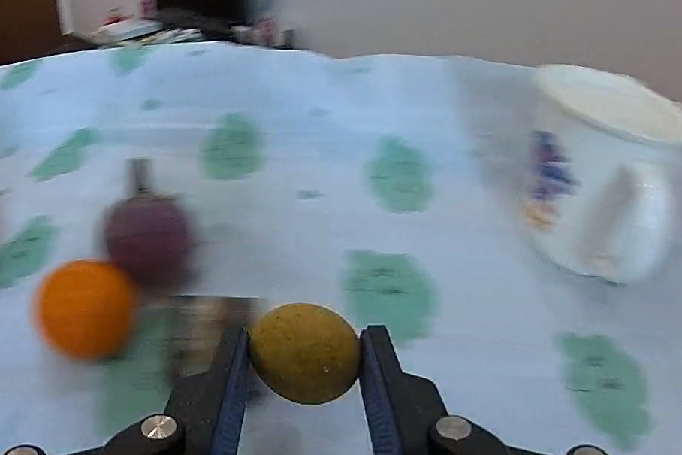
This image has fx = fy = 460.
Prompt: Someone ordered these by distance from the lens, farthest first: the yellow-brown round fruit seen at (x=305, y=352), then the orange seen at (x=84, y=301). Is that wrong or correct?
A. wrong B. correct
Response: A

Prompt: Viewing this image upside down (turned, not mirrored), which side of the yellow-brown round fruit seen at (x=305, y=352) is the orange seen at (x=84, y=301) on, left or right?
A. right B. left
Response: A

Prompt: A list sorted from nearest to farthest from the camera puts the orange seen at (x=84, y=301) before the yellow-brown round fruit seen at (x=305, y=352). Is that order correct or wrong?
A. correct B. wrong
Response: B

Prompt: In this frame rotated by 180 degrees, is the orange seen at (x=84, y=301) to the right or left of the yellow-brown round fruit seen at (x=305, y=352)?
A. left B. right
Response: B

